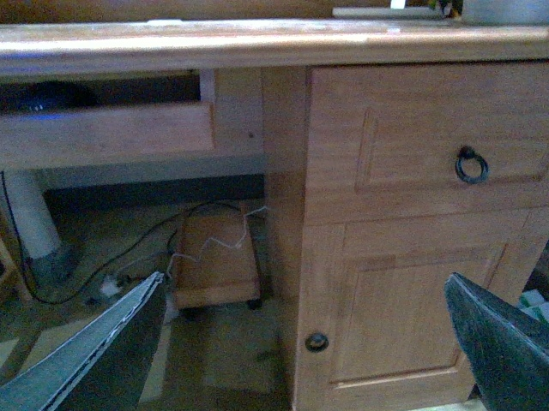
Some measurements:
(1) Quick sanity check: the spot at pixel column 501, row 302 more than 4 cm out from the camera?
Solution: Yes
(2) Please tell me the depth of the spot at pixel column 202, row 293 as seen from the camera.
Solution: 102.2 cm
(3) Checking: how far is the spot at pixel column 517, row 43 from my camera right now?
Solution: 35.3 cm
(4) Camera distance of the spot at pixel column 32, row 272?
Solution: 124.4 cm
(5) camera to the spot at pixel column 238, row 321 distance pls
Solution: 107.3 cm
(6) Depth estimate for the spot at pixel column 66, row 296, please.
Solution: 120.1 cm
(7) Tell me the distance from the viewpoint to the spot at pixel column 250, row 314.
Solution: 110.0 cm
